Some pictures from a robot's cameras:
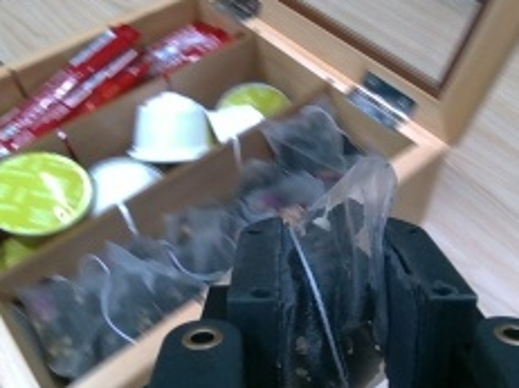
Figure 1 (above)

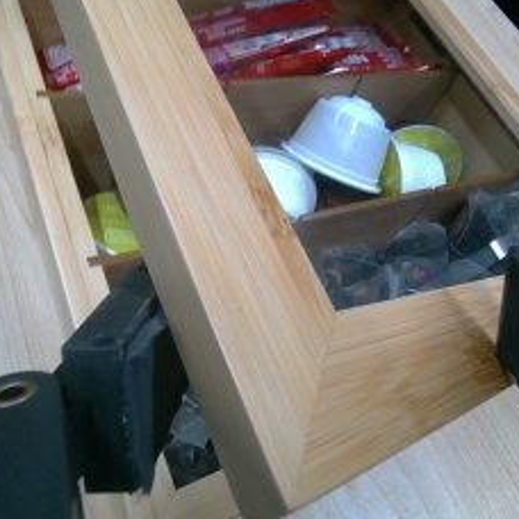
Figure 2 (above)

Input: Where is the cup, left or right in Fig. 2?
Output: Right
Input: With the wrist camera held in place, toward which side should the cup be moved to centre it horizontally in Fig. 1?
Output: Right
